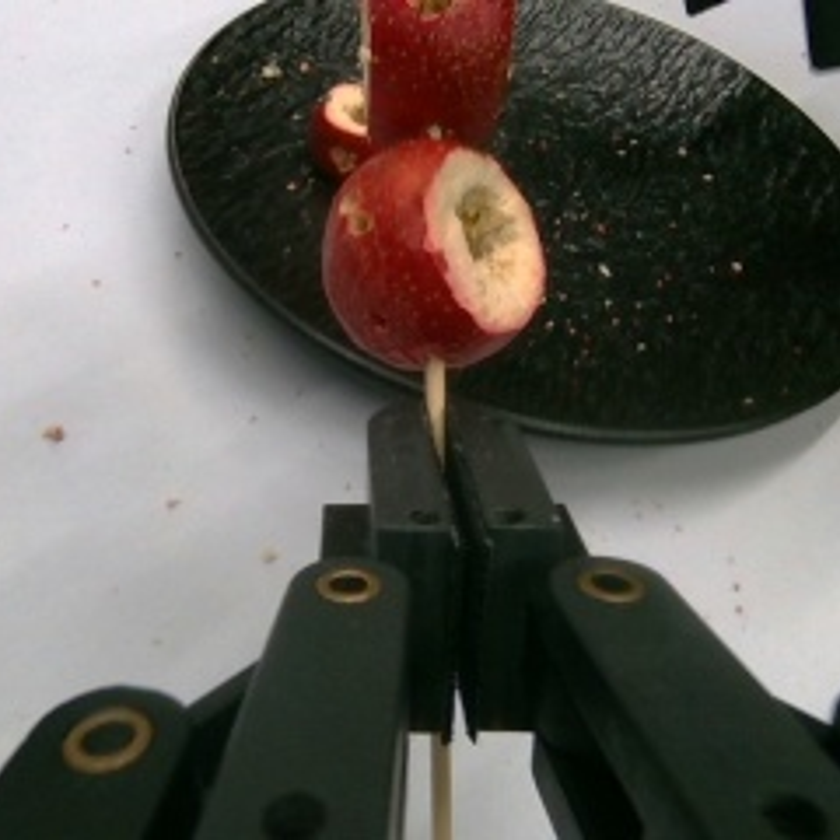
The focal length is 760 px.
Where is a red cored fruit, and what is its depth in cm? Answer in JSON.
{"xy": [432, 250], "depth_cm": 7.9}
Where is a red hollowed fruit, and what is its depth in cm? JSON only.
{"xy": [337, 120], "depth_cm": 20.5}
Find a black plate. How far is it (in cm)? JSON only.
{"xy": [708, 323], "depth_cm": 20.1}
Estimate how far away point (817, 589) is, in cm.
17.1
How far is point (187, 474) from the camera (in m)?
0.168
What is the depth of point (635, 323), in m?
0.199
